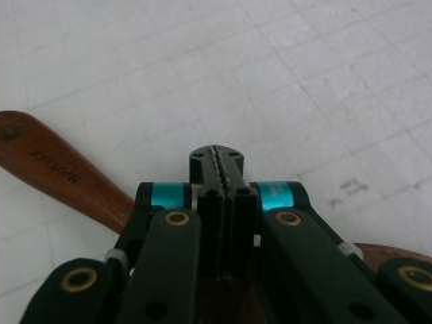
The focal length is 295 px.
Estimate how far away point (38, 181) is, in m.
0.115
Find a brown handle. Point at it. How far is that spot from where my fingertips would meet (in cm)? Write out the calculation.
Where the fingertips would meet: pixel (206, 178), depth ~ 11.2 cm
Brown handle: pixel (53, 167), depth ~ 11.5 cm
Forward = object depth - fingertip depth = 11.5 - 11.2 = 0.3 cm
Right of the fingertips ~ -6.0 cm
Down from the fingertips ~ -0.4 cm
Distance = sqrt(forward**2 + right**2 + down**2) = sqrt(0.3**2 + (-6.0)**2 + (-0.4)**2) = 6.0 cm
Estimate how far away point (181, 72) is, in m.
0.139
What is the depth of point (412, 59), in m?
0.127
